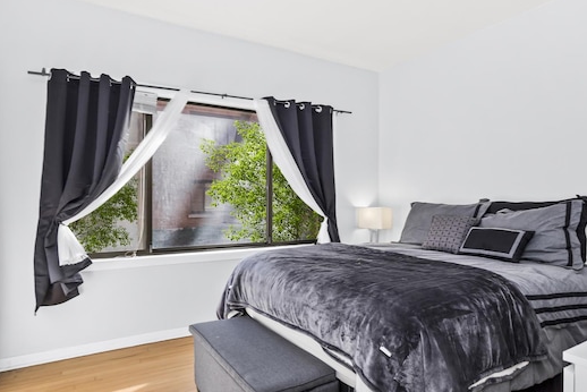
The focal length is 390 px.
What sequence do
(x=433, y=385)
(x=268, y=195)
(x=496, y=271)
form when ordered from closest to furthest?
(x=433, y=385) → (x=496, y=271) → (x=268, y=195)

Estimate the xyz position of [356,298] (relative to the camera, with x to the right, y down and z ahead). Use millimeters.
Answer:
(273, 448, 1733)

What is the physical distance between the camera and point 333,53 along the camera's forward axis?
13.4 feet

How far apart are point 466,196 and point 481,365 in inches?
93.3

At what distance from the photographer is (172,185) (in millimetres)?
3475

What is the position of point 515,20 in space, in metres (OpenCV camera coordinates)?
(1.83, -1.45, 3.37)

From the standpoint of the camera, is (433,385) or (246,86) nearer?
(433,385)

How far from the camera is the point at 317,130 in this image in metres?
4.08

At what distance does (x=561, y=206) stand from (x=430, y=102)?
181cm

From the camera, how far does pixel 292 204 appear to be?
4183 millimetres

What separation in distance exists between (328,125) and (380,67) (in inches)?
41.1

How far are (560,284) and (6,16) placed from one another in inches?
152

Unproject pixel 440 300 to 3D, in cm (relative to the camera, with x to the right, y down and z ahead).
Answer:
(60, 43, 164)

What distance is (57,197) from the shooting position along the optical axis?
275 cm

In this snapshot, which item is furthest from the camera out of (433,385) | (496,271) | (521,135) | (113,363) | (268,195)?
(268,195)

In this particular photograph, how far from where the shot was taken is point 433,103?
13.3 ft

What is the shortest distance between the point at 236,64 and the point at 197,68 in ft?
1.28

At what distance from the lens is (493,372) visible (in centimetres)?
165

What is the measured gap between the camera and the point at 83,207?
9.30 feet

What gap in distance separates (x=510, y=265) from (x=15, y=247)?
128 inches

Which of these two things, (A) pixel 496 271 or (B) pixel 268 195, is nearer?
(A) pixel 496 271

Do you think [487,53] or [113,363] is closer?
[113,363]

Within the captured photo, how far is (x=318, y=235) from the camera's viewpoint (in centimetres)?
412
